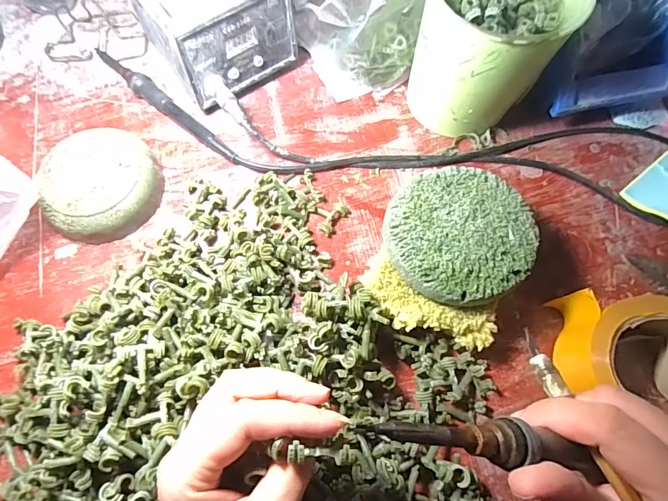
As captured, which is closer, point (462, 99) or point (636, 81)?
point (462, 99)

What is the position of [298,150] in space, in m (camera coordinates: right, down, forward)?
(-0.036, -0.098, 0.383)

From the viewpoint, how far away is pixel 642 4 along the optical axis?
0.382 meters

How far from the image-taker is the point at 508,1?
336mm

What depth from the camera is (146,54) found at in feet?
1.369

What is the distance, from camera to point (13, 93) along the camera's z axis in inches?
15.41

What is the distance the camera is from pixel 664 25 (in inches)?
14.84

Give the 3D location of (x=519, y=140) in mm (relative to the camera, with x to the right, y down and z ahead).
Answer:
(172, -104, 392)

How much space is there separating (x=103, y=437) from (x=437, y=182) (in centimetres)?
29.5

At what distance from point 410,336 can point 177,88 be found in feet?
1.134

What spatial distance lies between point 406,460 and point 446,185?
0.199 m

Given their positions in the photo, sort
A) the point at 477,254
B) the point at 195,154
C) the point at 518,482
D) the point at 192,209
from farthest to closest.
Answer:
1. the point at 195,154
2. the point at 192,209
3. the point at 477,254
4. the point at 518,482

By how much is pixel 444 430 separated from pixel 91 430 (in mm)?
231

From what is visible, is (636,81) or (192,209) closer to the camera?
(192,209)

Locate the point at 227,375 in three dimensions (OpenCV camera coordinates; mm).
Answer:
(-58, 68, 210)

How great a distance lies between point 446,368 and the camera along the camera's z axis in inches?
12.08

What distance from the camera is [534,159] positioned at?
0.395 m

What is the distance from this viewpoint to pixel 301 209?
0.357 metres

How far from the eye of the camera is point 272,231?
339mm

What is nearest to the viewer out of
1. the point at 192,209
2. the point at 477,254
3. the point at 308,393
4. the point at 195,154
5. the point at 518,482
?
the point at 518,482

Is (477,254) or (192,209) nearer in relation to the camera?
(477,254)

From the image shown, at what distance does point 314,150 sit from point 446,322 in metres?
0.201

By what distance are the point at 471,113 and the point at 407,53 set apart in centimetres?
9.1
